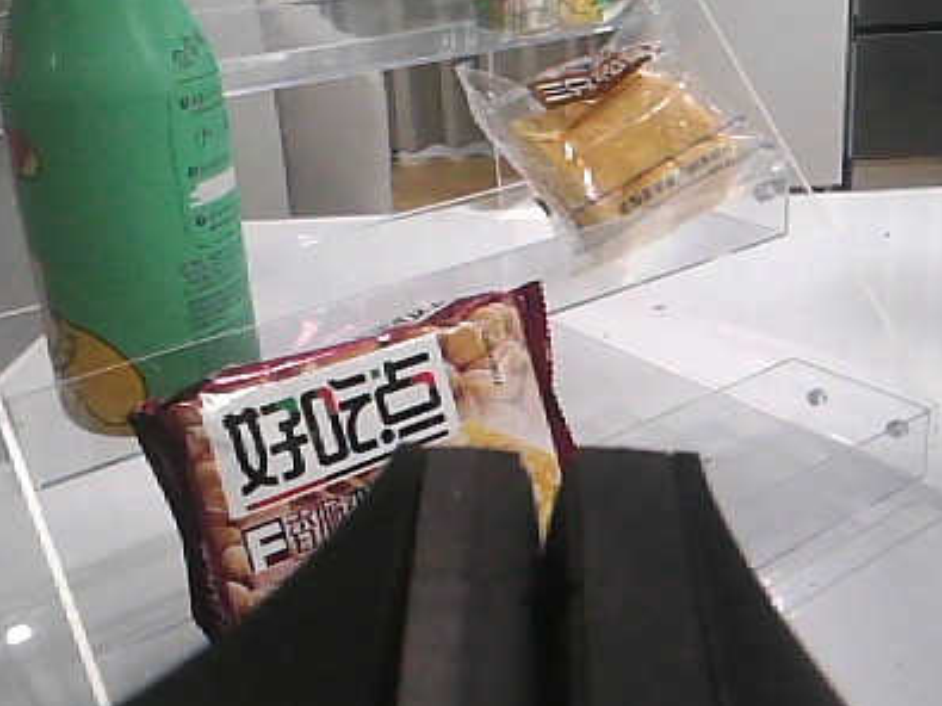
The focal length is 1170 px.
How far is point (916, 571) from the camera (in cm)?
45.5
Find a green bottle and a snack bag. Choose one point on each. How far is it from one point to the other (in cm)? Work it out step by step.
Green bottle: pixel (113, 110), depth ≈ 34.4 cm
Snack bag: pixel (268, 451), depth ≈ 34.7 cm
Gap across the image ≈ 11.0 cm
Depth gap = 34.7 - 34.4 = 0.3 cm
Straight-line distance = √(gap across the image² + depth gap²) = √(11.0² + 0.3²) = 11.0 cm
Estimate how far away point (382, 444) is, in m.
0.367
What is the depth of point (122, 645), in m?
0.439
